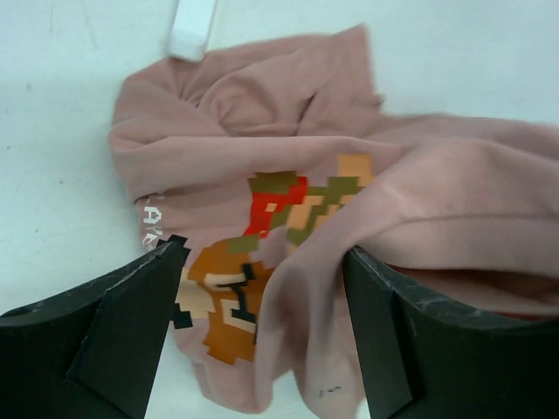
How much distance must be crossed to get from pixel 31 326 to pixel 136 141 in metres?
0.211

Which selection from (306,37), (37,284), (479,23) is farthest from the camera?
(479,23)

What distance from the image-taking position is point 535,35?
0.388 meters

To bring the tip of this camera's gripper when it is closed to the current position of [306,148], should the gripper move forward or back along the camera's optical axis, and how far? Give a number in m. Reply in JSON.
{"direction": "forward", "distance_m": 0.083}

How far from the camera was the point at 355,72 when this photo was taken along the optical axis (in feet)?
0.981

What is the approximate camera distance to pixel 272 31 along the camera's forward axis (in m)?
0.323

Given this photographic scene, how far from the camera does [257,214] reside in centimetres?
25.3

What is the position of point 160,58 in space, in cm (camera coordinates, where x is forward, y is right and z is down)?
(29.9, -9.9, -13.6)

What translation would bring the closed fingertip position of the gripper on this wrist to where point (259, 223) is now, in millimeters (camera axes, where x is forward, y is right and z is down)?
(101, -4, -9)

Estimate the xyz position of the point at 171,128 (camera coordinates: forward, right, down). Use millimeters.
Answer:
(256, -76, -63)

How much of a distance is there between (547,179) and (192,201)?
0.210m

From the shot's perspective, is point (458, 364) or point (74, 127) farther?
point (74, 127)

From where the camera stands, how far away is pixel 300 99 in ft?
0.941

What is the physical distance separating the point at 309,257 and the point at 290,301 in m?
0.028

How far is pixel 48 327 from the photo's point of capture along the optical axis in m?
0.065

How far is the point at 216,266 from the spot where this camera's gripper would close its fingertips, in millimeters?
97

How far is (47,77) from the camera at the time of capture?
11.02 inches

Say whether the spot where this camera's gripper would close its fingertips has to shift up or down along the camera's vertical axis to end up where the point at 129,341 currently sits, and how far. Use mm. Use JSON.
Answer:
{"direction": "down", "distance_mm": 21}

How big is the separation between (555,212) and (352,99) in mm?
198

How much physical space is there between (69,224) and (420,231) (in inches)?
10.38

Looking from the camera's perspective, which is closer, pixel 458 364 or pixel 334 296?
pixel 458 364

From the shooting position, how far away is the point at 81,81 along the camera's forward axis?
0.935ft

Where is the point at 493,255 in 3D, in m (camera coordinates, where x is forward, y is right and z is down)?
(0.152, 0.098, 0.019)

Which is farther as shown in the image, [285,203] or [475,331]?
[285,203]

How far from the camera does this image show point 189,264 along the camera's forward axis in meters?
0.246

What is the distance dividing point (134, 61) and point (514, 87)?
0.398 meters

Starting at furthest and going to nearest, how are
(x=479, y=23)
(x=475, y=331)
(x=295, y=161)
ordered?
(x=479, y=23)
(x=295, y=161)
(x=475, y=331)
